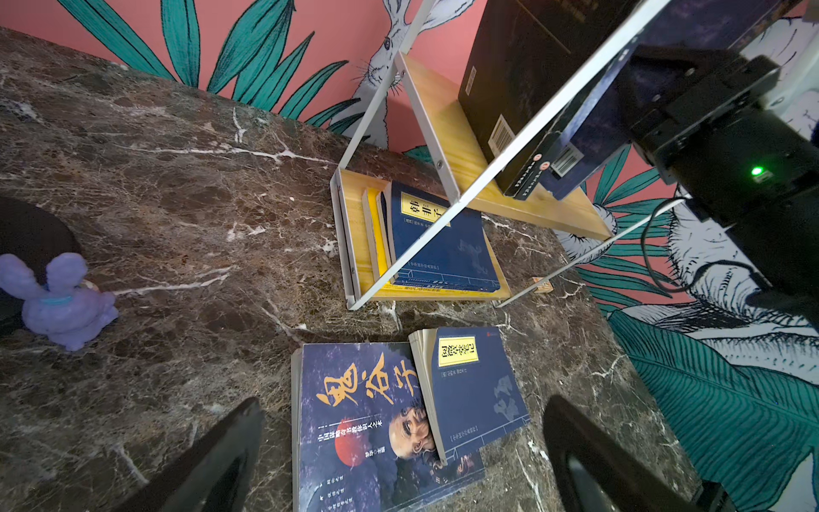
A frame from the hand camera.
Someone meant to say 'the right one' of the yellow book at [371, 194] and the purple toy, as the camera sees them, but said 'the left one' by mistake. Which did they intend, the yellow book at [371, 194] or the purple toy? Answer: the yellow book
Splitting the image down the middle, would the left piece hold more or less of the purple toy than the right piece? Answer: more
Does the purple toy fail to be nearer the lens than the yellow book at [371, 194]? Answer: no
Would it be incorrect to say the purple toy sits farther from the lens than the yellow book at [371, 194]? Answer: yes
